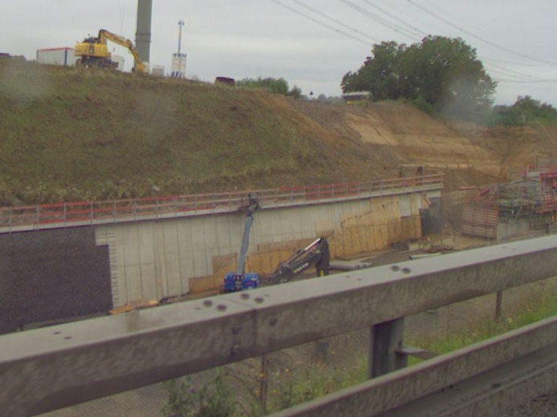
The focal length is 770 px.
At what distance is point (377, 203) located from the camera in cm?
7213

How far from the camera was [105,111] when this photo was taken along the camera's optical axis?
60.6 m

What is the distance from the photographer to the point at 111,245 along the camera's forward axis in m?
48.1

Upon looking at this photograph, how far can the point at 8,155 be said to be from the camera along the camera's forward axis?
49.0 metres

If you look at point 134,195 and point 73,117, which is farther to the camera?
point 73,117

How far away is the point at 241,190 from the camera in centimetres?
5685

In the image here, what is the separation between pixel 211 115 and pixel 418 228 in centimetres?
2268

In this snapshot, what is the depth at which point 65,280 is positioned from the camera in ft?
147

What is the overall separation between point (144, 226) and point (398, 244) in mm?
30186

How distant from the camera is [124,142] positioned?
58.3 meters

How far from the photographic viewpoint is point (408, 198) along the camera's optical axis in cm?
7657

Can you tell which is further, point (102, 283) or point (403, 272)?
point (403, 272)

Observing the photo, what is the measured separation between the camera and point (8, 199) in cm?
4552

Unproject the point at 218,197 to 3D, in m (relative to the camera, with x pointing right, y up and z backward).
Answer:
(-4.26, 0.75, -54.95)

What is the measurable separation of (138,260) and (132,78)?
78.7 feet

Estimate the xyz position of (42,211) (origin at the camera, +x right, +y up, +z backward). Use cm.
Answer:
(-1368, -25, -4357)

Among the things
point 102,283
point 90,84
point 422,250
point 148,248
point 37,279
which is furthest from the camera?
point 422,250

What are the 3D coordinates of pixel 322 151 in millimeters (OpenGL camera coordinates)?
(4032, 5325, -75968)

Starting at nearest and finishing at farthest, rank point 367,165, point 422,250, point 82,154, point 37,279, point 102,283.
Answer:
point 37,279, point 102,283, point 82,154, point 422,250, point 367,165

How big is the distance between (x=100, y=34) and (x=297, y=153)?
22415 millimetres

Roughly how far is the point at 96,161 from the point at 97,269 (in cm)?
1041

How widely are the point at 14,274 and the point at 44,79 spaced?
2276 centimetres

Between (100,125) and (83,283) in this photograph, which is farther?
(100,125)
